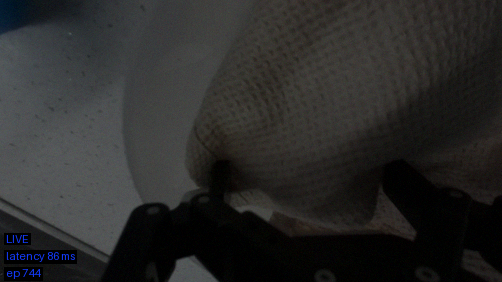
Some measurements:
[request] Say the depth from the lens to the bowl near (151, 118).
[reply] 19.6cm
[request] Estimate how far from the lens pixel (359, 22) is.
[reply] 11.0cm
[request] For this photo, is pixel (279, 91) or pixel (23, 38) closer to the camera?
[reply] Pixel (279, 91)
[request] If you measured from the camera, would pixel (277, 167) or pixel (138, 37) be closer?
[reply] Pixel (277, 167)
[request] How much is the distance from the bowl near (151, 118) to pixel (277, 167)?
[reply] 10.7cm
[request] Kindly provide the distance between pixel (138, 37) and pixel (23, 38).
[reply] 6.6cm
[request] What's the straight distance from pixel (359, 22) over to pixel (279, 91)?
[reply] 4.1cm
